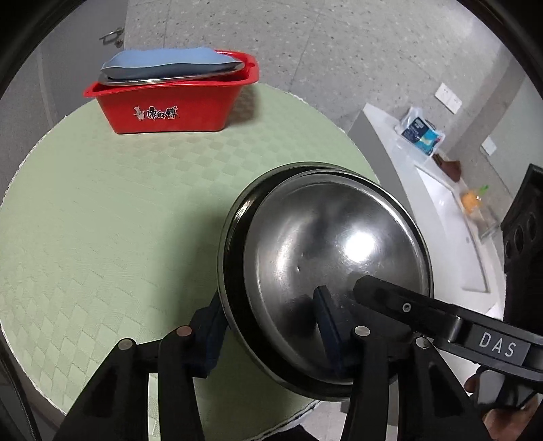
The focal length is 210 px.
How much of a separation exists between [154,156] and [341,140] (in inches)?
13.32

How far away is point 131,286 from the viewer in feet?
0.516

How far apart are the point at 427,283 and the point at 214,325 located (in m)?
0.165

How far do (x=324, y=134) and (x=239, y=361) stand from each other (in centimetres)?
38.7

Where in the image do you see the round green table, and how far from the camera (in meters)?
(136, 210), 0.190 meters

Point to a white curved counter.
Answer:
(441, 210)

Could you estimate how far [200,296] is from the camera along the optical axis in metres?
0.172

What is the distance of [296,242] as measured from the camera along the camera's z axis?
0.416 ft

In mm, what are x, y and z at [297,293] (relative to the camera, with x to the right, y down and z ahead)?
(15, 32, 116)

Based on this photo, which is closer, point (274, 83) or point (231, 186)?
point (231, 186)

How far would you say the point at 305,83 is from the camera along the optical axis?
533 mm

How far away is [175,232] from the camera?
0.193 meters

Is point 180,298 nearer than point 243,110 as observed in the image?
Yes

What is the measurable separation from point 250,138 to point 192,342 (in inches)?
11.49

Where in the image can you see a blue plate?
(170, 63)

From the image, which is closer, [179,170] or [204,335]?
[204,335]

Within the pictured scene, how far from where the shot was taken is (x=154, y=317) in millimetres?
153

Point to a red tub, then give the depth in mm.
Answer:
[173, 98], 197 mm

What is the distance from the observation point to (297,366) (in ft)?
0.288

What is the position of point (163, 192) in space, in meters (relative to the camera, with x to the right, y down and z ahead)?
(-0.120, -0.049, 0.209)

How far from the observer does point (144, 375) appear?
0.190 ft
